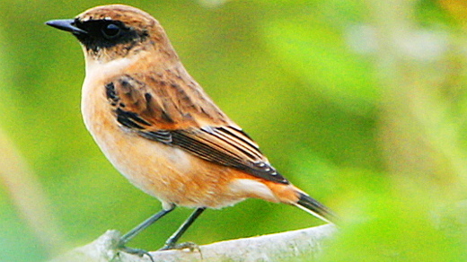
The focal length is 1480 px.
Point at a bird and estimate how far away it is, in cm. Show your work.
Location: (167, 126)
Edges: (73, 18), (330, 222)
Apparent span = sqrt((330 - 73)^2 + (222 - 18)^2) = 328 px
Actual span: about 11.2 cm
Depth = focal length * actual span / apparent span = 1480 * 11.2 / 328 = 50.5 cm
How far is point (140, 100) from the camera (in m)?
0.515
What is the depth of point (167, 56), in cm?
53.8
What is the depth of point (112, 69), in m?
0.524
